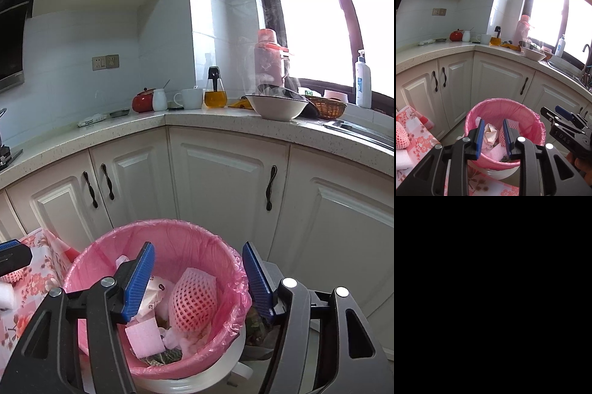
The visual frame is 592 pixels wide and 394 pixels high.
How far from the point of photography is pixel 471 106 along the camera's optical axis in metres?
0.923

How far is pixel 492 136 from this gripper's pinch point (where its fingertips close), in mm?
188

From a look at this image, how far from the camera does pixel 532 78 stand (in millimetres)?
517

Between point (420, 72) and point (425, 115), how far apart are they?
26.5cm

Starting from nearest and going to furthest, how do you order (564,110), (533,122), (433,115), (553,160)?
(553,160) < (564,110) < (533,122) < (433,115)

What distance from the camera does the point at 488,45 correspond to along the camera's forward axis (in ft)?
1.952

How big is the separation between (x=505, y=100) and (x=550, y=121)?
0.659ft

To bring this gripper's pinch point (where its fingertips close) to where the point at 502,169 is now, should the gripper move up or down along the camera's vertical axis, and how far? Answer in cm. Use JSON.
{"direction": "down", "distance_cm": 16.7}

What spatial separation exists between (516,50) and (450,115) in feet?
2.457

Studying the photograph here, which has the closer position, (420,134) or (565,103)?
(420,134)

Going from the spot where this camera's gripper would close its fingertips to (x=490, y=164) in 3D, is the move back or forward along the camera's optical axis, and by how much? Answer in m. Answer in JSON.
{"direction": "forward", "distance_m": 0.047}

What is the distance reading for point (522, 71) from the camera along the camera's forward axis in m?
0.521

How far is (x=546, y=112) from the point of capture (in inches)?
6.68

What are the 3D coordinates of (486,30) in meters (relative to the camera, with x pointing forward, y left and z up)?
(0.673, 0.067, 0.603)

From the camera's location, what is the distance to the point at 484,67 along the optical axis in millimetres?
633

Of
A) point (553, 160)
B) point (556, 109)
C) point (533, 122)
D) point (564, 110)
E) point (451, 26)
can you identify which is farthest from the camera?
point (451, 26)

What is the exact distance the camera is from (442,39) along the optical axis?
0.700 meters

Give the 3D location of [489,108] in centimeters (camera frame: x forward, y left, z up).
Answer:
(33.9, 1.7, -4.0)

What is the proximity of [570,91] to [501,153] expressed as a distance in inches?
19.93

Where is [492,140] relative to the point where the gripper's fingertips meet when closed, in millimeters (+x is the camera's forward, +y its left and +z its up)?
(156, 6, -103)

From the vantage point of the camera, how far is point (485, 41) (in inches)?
25.86

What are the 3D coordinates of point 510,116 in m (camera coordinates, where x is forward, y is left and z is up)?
(0.369, -0.067, -0.073)

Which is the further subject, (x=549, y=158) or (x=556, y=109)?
(x=556, y=109)

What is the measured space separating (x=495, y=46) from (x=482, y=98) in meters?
0.442

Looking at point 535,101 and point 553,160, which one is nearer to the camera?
point 553,160

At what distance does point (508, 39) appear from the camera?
0.911m
